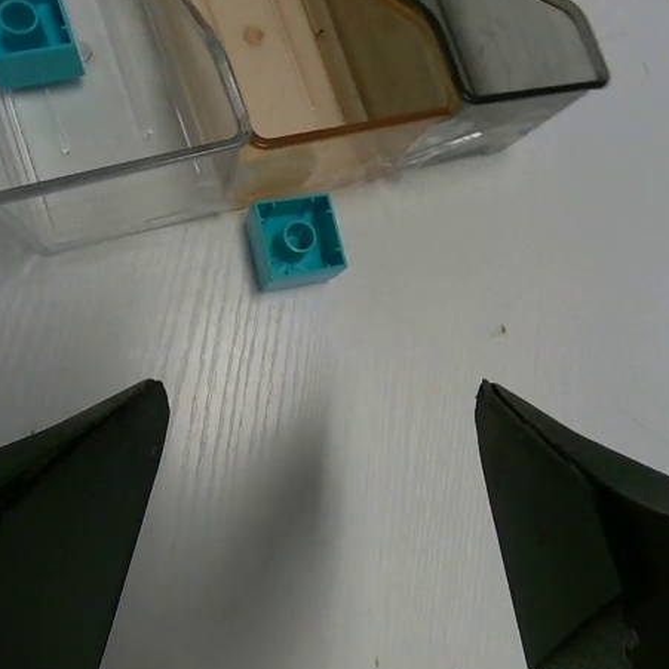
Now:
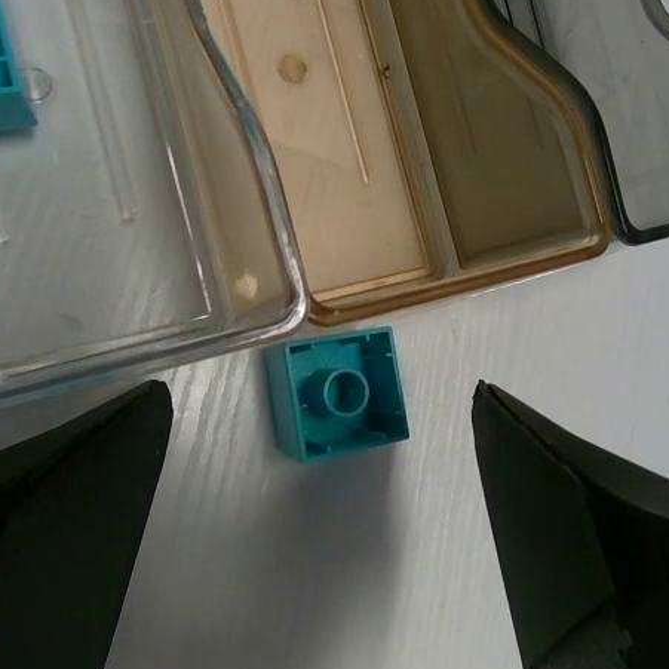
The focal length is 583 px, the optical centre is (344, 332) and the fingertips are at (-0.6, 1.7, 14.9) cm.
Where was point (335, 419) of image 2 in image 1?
[294, 254]
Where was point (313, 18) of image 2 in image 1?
[266, 2]
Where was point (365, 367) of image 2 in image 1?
[313, 219]
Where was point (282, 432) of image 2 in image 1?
[260, 277]
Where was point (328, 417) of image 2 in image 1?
[289, 253]
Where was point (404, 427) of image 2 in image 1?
[342, 259]
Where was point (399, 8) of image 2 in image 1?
out of view
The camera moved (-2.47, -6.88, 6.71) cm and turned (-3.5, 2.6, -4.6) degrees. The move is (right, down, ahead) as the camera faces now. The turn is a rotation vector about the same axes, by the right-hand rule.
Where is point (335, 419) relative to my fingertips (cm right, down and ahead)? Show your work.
Match in image 1: (294, 254)
Lens distortion: small
Corrected for the turn = (294, 254) rotated by (3.5, -2.6, 4.6) degrees = (275, 212)
Disparity in y = 212 - 419 = -207 px
Pixels from centre = 212 - 332 = -120 px
Depth = (focal length * move down - pixels from centre * move ahead) / disparity = (583 * (-6.88) - (-120) * 6.71) / (-207) = (-4011.04 - (-805.2)) / (-207) = -3205.84 / (-207) = 15.5 cm
Right of the camera = (x - centre x) * depth / focal length = (335 - 344) * 15.5 / 583 = -0.2 cm
Down from the camera = (y - centre y) * depth / focal length = (419 - 332) * 15.5 / 583 = 2.3 cm
From the fingertips = (right, down, depth) - fingertips = (-0.2, 2.3, 15.5) - (-0.6, 1.7, 14.9) = (0.4, 0.6, 0.6) cm
If I closed now, would that point be between the fingertips? yes
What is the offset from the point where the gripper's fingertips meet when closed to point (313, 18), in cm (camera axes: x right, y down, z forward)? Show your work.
Match in image 1: (266, 2)
Lens distortion: small
Corrected for the turn = (266, 2) rotated by (3.5, -2.6, 4.6) degrees = (265, -56)
Disparity in y = -56 - 18 = -74 px
Pixels from centre = -56 - 332 = -388 px
Depth = (focal length * move down - pixels from centre * move ahead) / disparity = (583 * (-6.88) - (-388) * 6.71) / (-74) = (-4011.04 - (-2603.48)) / (-74) = -1407.56 / (-74) = 19.0 cm
Right of the camera = (x - centre x) * depth / focal length = (313 - 344) * 19.0 / 583 = -1.0 cm
Down from the camera = (y - centre y) * depth / focal length = (18 - 332) * 19.0 / 583 = -10.2 cm
From the fingertips = (right, down, depth) - fingertips = (-1.0, -10.2, 19.0) - (-0.6, 1.7, 14.9) = (-0.4, -11.9, 4.1) cm
If I closed now, would that point be between the fingertips? no
